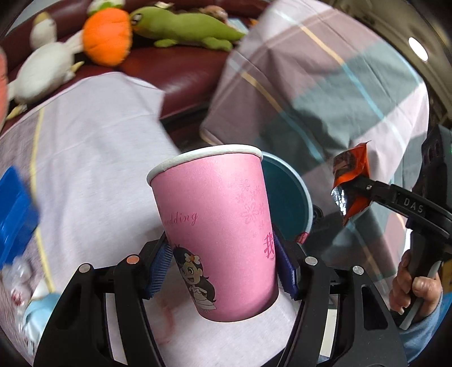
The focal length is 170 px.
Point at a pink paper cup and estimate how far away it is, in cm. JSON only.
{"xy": [215, 223], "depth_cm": 7.1}
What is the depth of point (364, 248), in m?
0.300
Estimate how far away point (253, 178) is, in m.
0.081
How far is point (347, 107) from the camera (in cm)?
28.0
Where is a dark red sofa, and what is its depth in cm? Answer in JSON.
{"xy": [181, 68], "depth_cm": 53.4}
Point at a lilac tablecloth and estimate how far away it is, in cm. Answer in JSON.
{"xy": [93, 147], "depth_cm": 22.6}
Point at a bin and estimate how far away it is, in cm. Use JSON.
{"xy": [285, 203], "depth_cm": 42.7}
